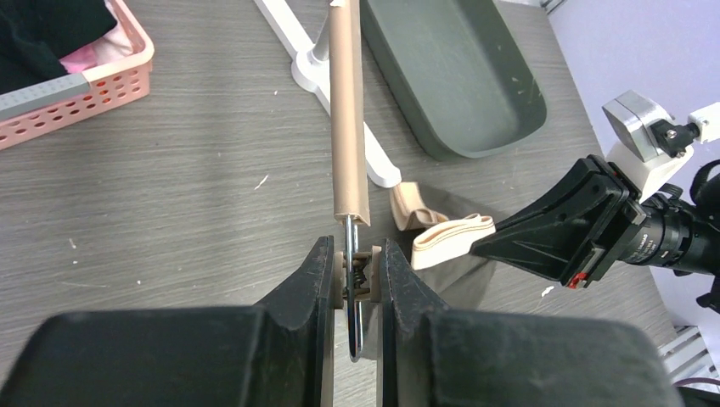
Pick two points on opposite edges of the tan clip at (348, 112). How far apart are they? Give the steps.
True size ~ 1.2 cm
Edge pixels: (331, 113), (362, 112)
Size in pixels = sqrt((362 - 331)**2 + (113 - 112)**2) = 31 px
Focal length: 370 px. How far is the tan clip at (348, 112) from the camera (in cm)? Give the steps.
Depth = focal length * true size / size in pixels = 370 * 1.2 / 31 = 14.3 cm
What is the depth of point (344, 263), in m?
0.131
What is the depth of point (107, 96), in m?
0.354
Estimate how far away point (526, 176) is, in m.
0.615
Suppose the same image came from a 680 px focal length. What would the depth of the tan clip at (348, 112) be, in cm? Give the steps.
Depth = focal length * true size / size in pixels = 680 * 1.2 / 31 = 26.3 cm
